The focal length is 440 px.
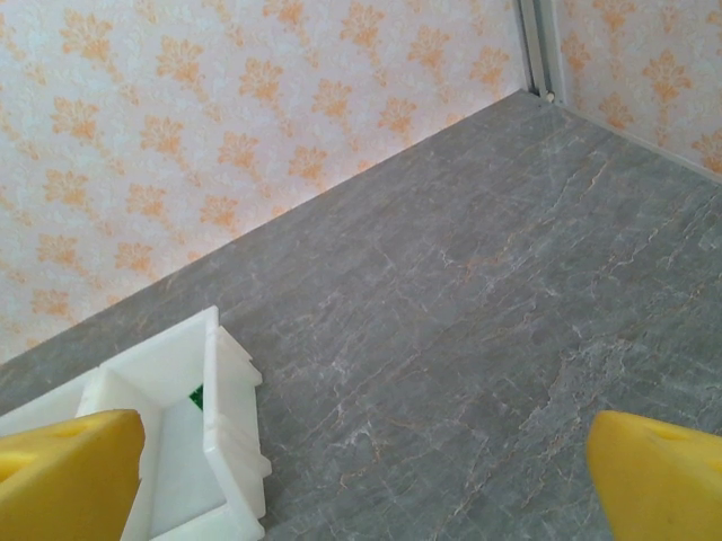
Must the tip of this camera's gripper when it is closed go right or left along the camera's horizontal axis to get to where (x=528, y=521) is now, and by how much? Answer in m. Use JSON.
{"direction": "right", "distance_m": 0.093}

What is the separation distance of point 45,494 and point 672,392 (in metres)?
0.312

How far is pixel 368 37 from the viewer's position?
0.550 m

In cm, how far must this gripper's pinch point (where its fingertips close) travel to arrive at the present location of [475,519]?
21.4

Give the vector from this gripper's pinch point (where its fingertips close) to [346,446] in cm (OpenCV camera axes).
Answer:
(-1.4, 9.9, 23.5)

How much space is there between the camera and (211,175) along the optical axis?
597mm

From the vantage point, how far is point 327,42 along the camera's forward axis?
1.779 ft

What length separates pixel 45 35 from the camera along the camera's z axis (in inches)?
18.49

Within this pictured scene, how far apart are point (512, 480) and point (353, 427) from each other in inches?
4.78

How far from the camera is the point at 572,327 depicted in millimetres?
323

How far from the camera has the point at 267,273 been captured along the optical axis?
0.533 m

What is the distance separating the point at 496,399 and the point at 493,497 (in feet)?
0.212

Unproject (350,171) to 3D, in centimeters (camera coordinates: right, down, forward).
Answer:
(-2.2, -13.6, 62.9)

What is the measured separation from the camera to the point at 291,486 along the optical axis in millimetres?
324

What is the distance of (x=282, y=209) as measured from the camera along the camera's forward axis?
634 mm

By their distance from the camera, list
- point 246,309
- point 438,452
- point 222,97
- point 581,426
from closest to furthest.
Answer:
1. point 581,426
2. point 438,452
3. point 246,309
4. point 222,97

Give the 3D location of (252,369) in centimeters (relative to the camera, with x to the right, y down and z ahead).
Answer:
(-10.1, 9.1, 39.2)

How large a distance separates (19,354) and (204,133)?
43.4cm

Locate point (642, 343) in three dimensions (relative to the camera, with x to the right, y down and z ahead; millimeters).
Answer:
(186, 51, 294)

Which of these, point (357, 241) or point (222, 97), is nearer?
point (357, 241)

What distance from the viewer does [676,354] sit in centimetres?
28.1

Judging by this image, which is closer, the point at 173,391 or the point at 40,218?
the point at 173,391

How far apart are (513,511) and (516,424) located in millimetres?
54

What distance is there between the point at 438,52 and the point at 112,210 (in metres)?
0.484

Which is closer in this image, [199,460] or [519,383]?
[519,383]

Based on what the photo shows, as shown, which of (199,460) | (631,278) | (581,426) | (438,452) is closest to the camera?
(581,426)

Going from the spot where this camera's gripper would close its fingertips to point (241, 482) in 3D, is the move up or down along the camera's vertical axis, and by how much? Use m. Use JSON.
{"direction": "down", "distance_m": 0.107}
